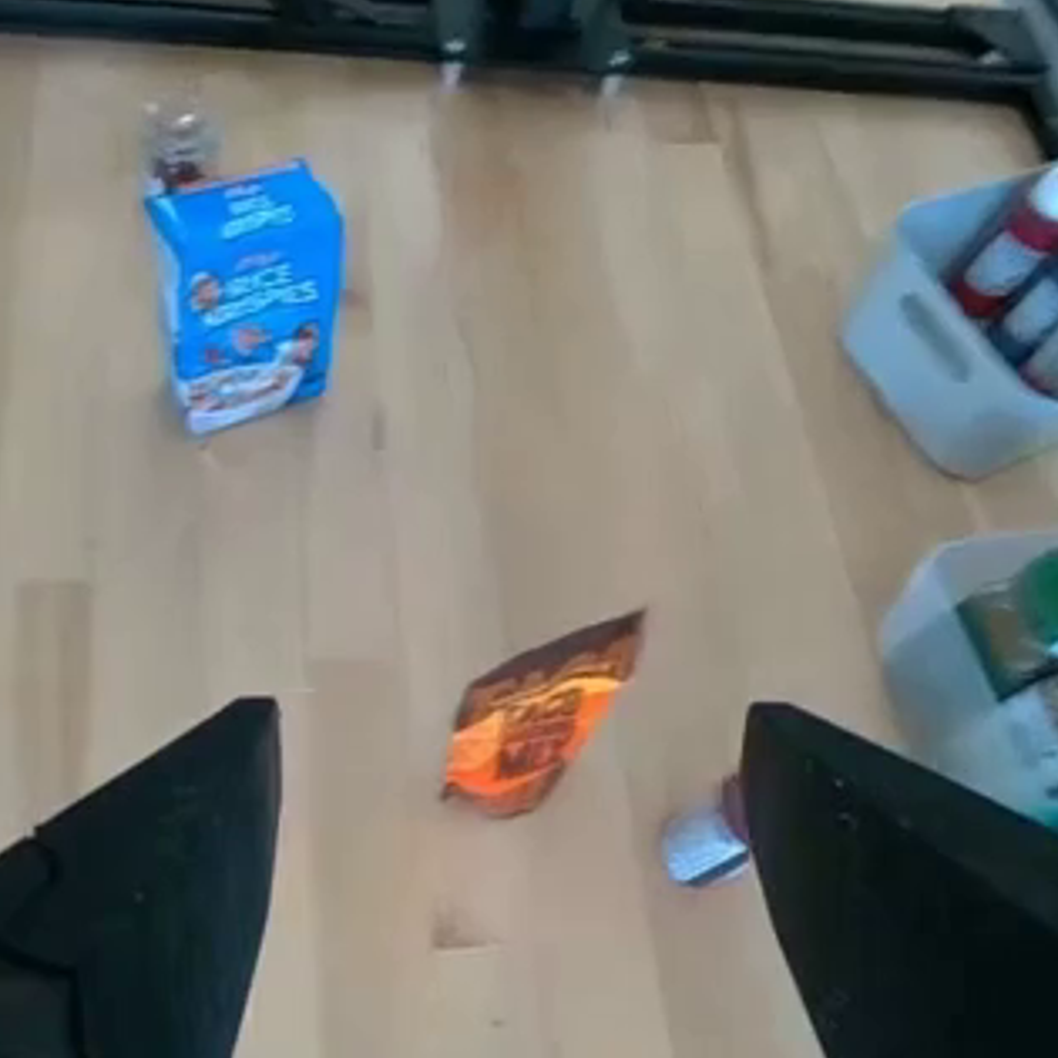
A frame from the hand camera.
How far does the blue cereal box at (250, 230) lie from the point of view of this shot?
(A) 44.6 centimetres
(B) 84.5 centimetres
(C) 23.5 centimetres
(A)
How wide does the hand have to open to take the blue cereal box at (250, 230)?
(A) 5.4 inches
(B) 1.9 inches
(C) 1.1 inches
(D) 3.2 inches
(D)
